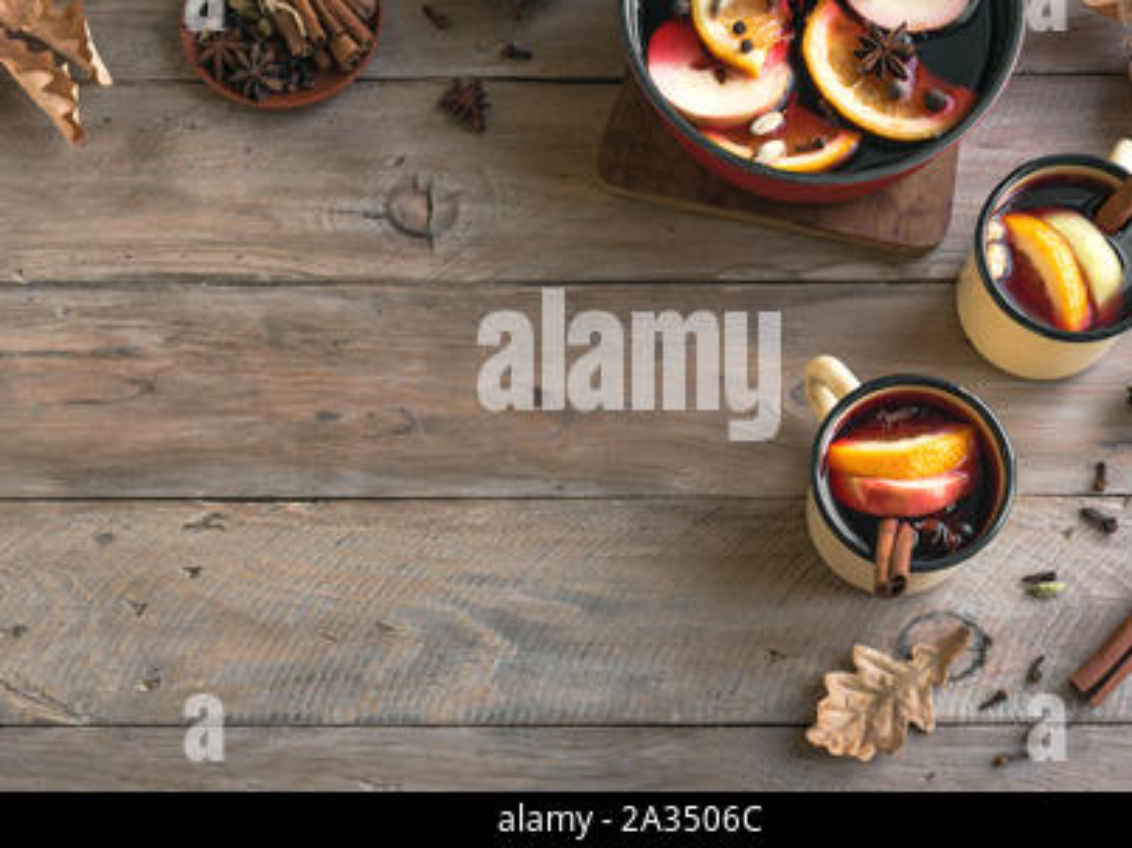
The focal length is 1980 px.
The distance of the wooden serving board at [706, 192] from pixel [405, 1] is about 0.16 metres.
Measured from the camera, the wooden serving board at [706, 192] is 0.84 metres away.
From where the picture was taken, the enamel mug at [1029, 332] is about 0.80 metres away.
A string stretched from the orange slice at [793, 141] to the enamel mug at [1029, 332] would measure 0.12 metres.
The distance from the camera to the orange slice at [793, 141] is 0.82 metres.
